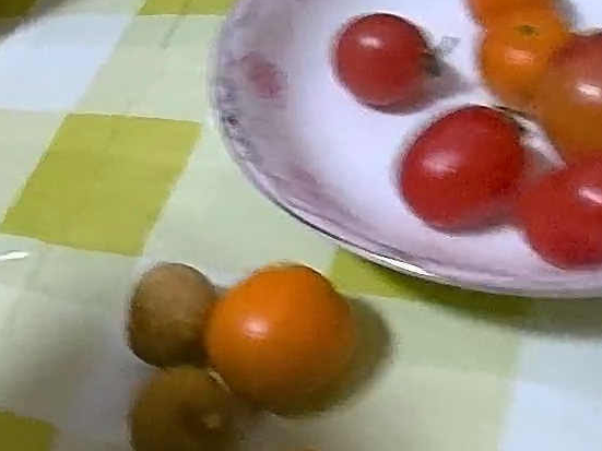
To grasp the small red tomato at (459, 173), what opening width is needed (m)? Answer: About 0.033 metres, judging by the image.
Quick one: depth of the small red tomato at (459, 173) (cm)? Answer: Approximately 19.5 centimetres.
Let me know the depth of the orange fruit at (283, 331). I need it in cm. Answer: 18.4 centimetres, roughly.
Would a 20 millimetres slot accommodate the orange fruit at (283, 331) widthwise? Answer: no
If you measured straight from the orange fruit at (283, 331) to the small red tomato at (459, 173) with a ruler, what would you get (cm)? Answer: The distance is about 5.9 centimetres.
